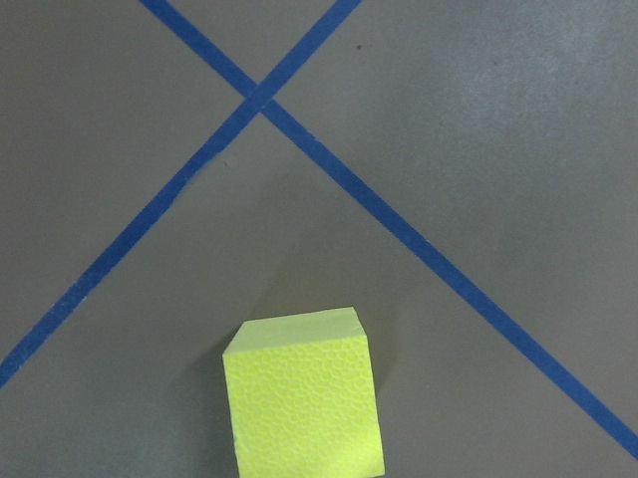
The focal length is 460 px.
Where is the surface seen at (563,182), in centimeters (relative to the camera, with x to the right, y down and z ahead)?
(13.3, -3.0, 24.9)

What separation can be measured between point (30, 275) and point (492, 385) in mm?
258

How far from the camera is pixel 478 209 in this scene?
0.817 feet

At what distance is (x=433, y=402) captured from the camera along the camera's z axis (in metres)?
0.253

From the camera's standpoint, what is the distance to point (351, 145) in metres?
0.247

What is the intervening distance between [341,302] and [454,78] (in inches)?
5.31

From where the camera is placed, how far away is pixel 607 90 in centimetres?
24.7

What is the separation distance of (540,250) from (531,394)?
0.263ft

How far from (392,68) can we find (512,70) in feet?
0.213

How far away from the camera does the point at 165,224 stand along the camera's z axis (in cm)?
24.7

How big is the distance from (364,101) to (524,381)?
177 millimetres

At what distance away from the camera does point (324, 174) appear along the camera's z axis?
9.73 inches

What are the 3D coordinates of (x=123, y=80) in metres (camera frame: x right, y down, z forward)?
(-0.104, -0.083, 0.243)

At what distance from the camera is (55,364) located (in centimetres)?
24.9

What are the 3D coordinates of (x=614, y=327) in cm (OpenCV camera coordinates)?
(16.3, 5.0, 25.3)

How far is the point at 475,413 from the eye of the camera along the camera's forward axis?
10.00 inches

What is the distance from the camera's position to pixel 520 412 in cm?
25.4

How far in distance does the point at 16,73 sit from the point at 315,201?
17.2 centimetres
